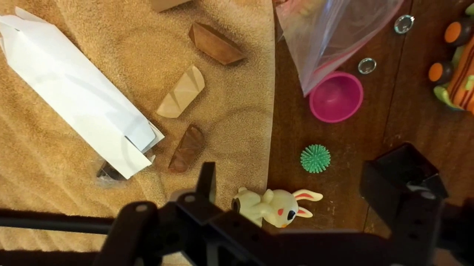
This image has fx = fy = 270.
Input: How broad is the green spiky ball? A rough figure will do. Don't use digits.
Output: four centimetres
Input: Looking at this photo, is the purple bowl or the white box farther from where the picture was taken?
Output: the purple bowl
